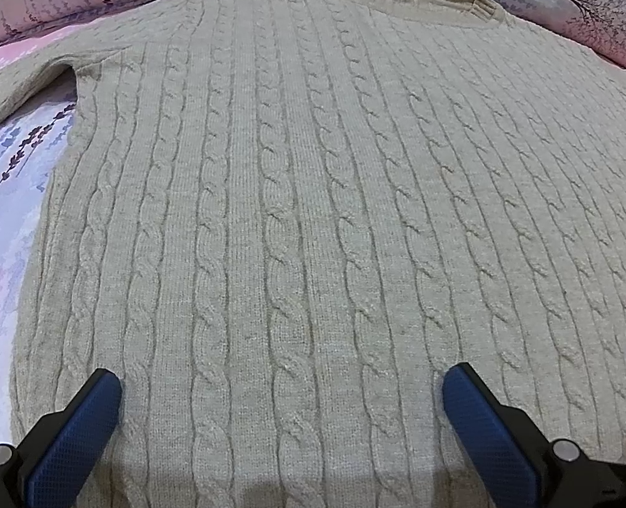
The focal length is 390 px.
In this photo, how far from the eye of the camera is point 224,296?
124 millimetres

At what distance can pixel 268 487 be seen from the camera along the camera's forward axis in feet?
0.302

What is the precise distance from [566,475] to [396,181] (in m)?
0.127

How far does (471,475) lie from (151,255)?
0.426 ft

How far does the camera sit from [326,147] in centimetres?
16.6

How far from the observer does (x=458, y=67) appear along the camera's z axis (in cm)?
23.1

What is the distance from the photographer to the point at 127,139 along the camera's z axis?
6.57 inches

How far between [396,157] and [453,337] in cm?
8.5

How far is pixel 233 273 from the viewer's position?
12.9 cm

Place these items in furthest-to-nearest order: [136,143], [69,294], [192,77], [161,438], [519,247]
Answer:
[192,77]
[136,143]
[519,247]
[69,294]
[161,438]

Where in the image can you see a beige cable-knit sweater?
(297,205)

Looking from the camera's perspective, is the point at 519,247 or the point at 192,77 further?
the point at 192,77

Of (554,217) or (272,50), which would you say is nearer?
(554,217)

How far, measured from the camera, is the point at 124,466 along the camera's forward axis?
3.57 inches

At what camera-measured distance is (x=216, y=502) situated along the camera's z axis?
0.290 feet

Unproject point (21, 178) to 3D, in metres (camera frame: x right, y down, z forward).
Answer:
(-0.154, -0.042, 0.160)

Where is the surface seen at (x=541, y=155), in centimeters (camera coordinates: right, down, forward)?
(12.6, -5.4, 18.0)

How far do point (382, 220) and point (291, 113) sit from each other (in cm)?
7.5
